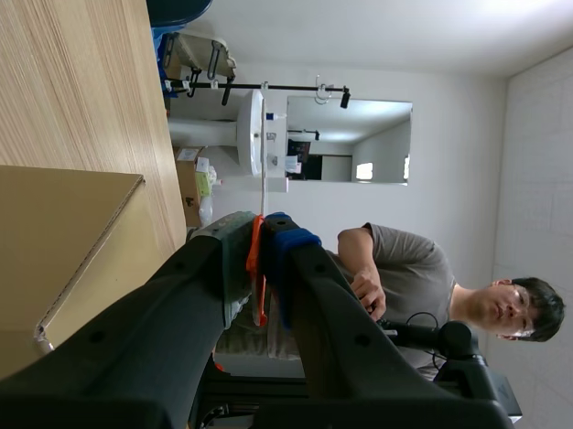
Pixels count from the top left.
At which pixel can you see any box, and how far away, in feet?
[50, 243], 0.5 ft

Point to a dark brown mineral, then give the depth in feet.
dark brown mineral not visible

